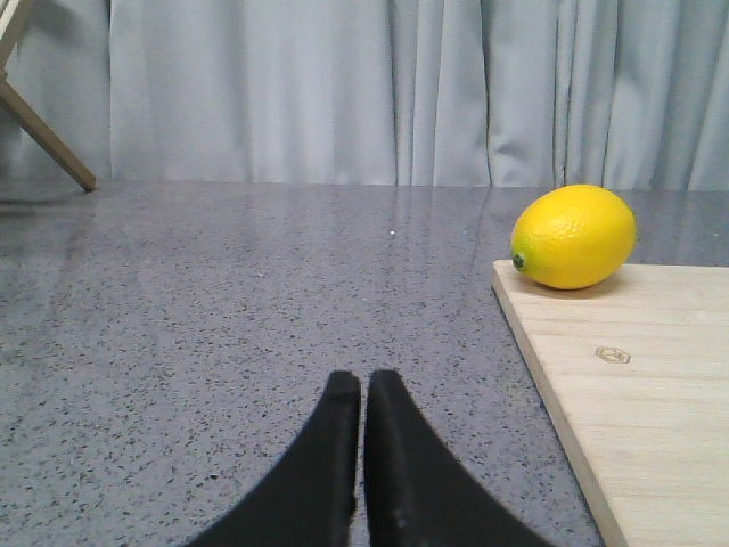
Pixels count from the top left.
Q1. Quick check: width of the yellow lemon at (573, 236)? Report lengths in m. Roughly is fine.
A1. Close to 0.08 m.

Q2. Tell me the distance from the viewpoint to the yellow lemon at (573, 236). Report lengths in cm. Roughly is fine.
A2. Looks like 35 cm.

